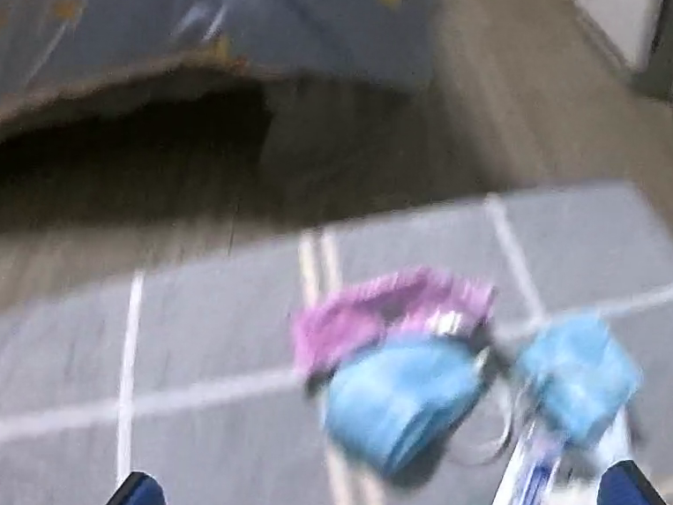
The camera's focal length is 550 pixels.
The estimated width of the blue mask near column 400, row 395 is 58 mm.
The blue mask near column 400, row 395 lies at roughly 263 mm from the camera.
